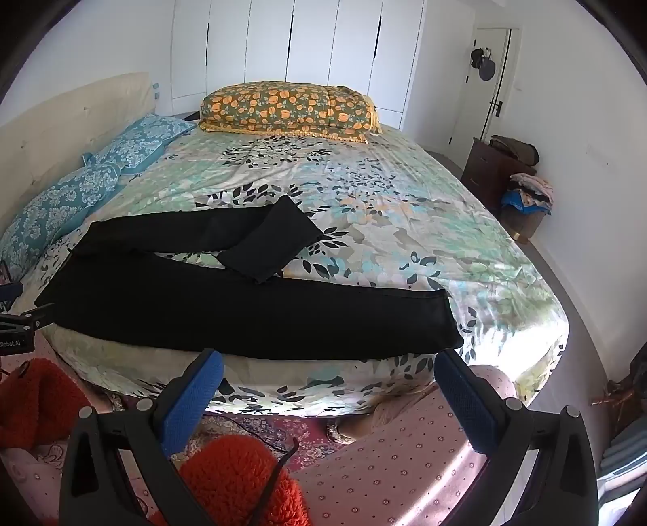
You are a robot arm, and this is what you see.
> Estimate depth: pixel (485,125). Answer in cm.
190.1 centimetres
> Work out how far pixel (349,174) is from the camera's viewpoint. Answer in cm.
83.2 centimetres
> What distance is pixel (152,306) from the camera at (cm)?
32.5 centimetres
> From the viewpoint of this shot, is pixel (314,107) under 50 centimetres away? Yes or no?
No
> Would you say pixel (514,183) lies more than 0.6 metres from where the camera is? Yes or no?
Yes
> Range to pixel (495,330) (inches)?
15.8 inches
